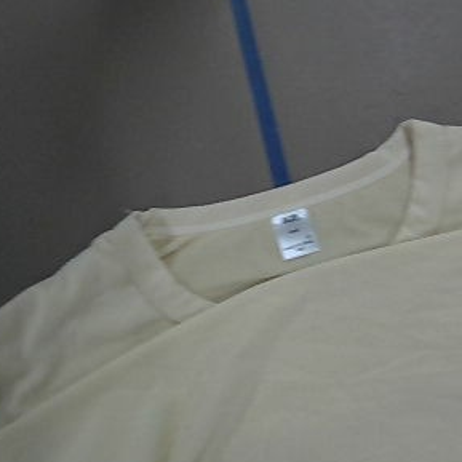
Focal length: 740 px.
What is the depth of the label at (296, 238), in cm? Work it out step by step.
Physical size: about 2.5 cm
Edge pixels: (289, 213), (301, 256)
Size in pixels = sqrt((301 - 289)^2 + (256 - 213)^2) = 45 px
Distance = focal length * physical size / size in pixels = 740 * 2.5 / 45 = 41.1 cm
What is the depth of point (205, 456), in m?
0.387
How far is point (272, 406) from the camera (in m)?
0.391
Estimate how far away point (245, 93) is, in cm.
43.9
